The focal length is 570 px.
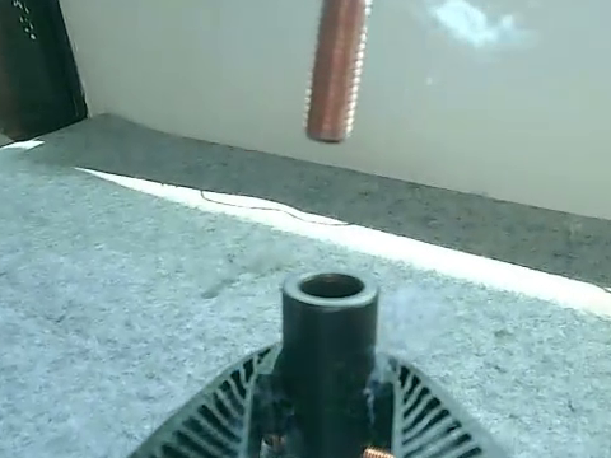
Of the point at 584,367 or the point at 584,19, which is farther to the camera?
the point at 584,19

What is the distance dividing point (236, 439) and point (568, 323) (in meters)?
0.291

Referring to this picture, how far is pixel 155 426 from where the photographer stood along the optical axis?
292 millimetres

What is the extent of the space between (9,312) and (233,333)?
156mm

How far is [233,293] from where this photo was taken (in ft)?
1.285

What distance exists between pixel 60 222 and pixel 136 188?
0.078 metres

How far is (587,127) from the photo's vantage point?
1.394 ft

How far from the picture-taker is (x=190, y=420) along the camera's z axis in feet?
0.322

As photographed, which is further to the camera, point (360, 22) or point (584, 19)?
point (584, 19)

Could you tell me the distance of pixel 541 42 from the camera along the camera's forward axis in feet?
1.383

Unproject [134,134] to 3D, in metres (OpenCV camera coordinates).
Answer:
(-0.201, -0.112, 0.709)

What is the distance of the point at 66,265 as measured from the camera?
444 millimetres

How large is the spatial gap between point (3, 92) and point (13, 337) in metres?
0.458

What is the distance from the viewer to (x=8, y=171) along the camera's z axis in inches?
24.82

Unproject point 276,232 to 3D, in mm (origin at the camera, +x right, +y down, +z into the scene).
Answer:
(-23, 3, 463)

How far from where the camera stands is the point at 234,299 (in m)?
0.384

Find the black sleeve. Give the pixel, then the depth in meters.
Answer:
(329, 335), 0.101 meters

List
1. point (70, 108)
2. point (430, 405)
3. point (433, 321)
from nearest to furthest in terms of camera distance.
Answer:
point (430, 405)
point (433, 321)
point (70, 108)
